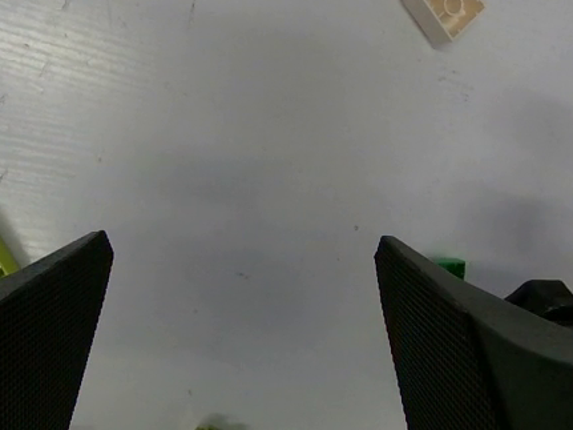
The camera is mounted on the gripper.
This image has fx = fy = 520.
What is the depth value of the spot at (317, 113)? Roughly 30.9 centimeters.
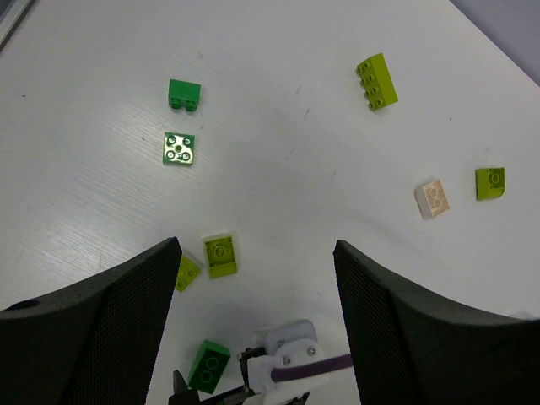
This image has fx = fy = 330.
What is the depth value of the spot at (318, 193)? Roughly 41.9 centimeters.
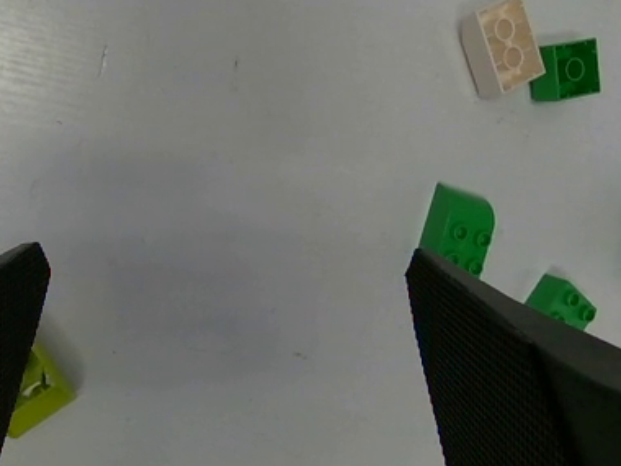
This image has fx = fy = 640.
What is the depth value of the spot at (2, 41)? Roughly 26.4 centimeters.
